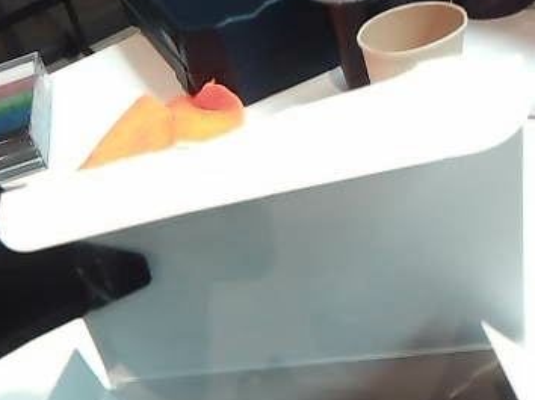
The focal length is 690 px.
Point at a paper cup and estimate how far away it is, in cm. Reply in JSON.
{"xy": [407, 35], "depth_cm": 52.9}
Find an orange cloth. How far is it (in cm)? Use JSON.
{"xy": [151, 126], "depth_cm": 65.5}
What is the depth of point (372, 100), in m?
0.140
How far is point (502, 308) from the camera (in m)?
0.173
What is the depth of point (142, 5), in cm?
79.0
